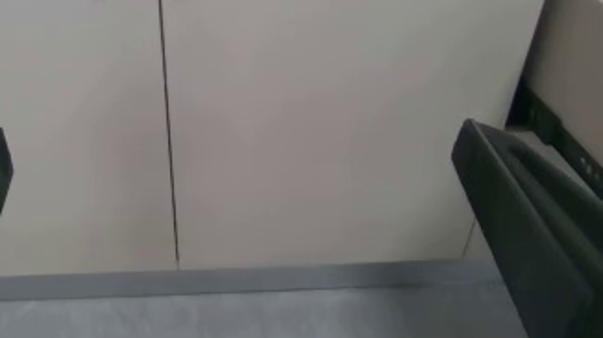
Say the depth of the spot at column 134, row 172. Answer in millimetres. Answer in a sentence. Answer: The z-distance from the camera to the spot at column 134, row 172 is 714 mm.
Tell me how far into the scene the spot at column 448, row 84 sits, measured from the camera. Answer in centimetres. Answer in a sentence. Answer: The depth of the spot at column 448, row 84 is 71.4 cm.
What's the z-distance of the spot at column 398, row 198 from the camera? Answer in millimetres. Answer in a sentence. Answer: The camera sees the spot at column 398, row 198 at a depth of 808 mm.
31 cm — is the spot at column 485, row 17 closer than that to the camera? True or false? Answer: false
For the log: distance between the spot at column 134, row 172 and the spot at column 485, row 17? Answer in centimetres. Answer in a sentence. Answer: The spot at column 134, row 172 and the spot at column 485, row 17 are 42.0 cm apart.
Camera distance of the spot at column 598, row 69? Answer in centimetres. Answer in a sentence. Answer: The spot at column 598, row 69 sits 62.8 cm from the camera.
